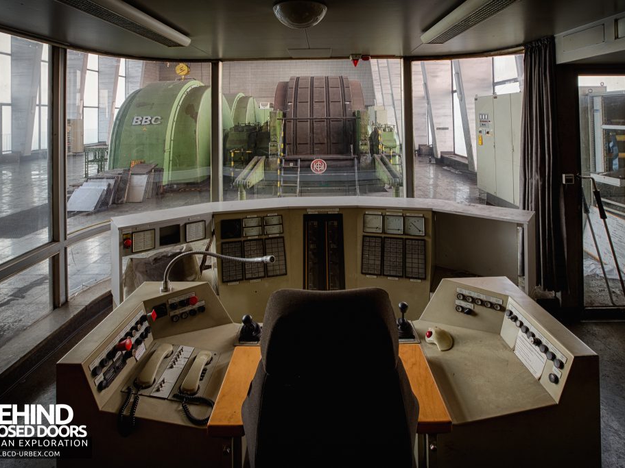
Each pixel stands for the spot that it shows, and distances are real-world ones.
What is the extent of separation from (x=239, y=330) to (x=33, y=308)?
2635 mm

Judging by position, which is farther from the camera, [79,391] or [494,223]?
[494,223]

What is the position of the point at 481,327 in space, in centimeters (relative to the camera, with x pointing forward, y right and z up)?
(219, 85, -47)

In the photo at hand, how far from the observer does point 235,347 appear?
2.02 m

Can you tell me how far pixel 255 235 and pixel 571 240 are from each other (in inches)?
113

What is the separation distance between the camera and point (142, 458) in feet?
5.33

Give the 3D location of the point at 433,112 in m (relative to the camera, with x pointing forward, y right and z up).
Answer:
(5.10, 1.43, 1.44)

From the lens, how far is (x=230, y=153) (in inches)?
194

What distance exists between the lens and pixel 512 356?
6.34 ft

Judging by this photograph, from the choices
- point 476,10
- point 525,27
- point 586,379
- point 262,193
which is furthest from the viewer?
point 262,193

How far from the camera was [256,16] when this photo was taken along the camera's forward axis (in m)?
3.18

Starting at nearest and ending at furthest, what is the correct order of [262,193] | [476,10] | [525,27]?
[476,10]
[525,27]
[262,193]

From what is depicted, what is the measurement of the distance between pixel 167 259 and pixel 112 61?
8.64 feet

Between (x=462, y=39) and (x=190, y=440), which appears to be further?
(x=462, y=39)

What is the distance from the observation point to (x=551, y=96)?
3.77 meters

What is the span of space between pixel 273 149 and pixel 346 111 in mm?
1300

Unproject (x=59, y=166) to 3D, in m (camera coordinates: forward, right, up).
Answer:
(3.90, -2.23, 0.59)

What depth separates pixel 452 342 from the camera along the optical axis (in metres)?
2.08

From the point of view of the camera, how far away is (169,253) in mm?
3079

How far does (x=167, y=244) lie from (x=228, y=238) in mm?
462

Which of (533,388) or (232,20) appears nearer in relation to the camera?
(533,388)

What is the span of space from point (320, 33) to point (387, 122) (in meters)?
1.52

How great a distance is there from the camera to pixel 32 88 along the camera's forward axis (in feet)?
11.8
